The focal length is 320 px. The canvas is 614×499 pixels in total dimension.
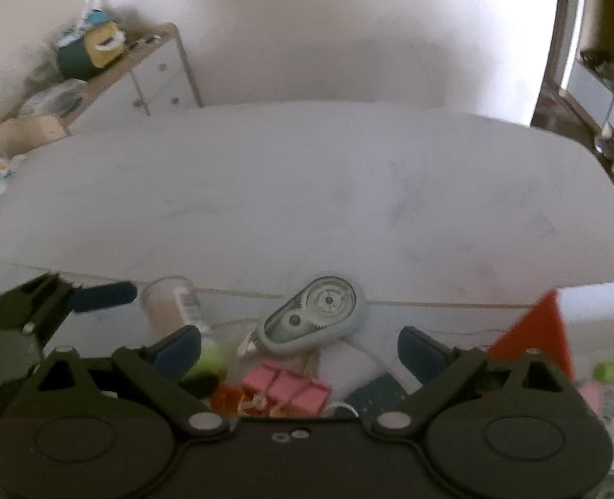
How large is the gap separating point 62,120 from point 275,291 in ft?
1.84

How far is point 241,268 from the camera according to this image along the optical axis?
0.23 metres

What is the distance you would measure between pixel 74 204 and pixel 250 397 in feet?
1.02

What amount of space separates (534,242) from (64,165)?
1.899 ft

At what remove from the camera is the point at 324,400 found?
0.538 feet

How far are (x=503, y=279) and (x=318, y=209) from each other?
0.521 feet

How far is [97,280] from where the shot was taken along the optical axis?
235 mm

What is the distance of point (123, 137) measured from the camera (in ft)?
1.20

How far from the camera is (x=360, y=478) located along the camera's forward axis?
0.138 ft

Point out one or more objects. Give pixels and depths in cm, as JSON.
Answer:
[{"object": "correction-tape dispenser", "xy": [314, 314], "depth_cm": 19.1}]

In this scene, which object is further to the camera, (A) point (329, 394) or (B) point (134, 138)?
(B) point (134, 138)

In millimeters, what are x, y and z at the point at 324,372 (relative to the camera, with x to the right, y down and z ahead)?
(10, 73, 181)

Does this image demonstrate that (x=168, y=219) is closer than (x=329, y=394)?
No

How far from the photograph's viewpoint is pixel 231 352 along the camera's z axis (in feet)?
0.60

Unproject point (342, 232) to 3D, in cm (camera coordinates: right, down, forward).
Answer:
(2.7, -1.3, 24.3)

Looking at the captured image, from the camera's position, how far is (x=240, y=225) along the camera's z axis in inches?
10.05

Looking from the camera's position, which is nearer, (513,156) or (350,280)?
(350,280)

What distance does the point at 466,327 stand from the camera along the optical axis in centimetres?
19.0
